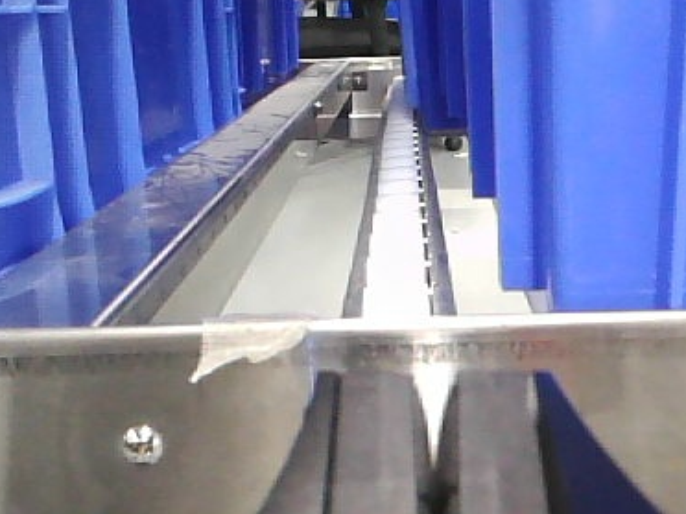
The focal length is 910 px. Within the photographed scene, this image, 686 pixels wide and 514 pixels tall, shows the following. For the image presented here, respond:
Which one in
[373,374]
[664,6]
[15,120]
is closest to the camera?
[373,374]

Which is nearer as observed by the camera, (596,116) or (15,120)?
(596,116)

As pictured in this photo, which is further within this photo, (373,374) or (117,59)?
(117,59)

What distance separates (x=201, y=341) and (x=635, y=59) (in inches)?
4.74

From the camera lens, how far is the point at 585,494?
8.8 centimetres

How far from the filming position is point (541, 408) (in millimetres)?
104

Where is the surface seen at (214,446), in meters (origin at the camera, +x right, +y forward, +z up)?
(-0.029, 0.219, -0.043)

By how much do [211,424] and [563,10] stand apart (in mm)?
125

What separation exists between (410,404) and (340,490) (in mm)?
20

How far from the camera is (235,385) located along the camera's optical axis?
0.725 ft

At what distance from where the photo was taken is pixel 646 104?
21.5 cm

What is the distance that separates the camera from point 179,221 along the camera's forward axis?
0.339 meters

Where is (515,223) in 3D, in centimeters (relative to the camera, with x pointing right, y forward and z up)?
(4.8, 25.5, 0.9)

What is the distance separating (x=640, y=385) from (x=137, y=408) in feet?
0.370

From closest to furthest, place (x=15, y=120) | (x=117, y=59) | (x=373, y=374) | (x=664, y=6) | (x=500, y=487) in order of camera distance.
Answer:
1. (x=500, y=487)
2. (x=373, y=374)
3. (x=664, y=6)
4. (x=15, y=120)
5. (x=117, y=59)

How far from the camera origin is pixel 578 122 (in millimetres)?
220

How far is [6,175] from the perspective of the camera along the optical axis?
0.939 feet

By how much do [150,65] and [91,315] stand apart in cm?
23.3

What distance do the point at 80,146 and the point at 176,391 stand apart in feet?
0.487

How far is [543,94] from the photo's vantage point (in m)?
0.230

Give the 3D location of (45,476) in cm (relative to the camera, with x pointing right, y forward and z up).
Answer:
(-6.3, 21.0, -4.6)

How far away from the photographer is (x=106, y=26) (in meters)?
0.371

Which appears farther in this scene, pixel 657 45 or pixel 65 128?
pixel 65 128
